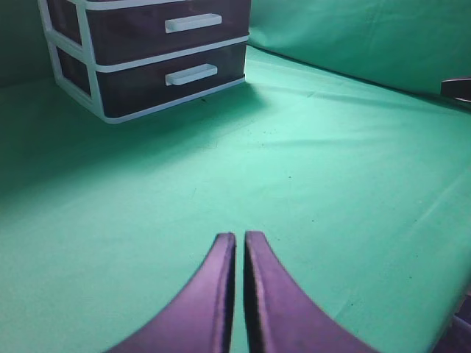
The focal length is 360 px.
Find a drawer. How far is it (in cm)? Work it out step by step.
Pixel: (129, 91)
Endpoints: (171, 59), (178, 98)
Apparent size = √((178 - 171)² + (98 - 59)²) = 40 px
Physical size ≈ 7.5 cm
Depth = focal length × physical size / apparent size = 360 × 7.5 / 40 = 67.5 cm
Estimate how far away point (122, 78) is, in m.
0.602
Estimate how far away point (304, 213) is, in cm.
47.1
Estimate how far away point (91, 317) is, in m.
0.342
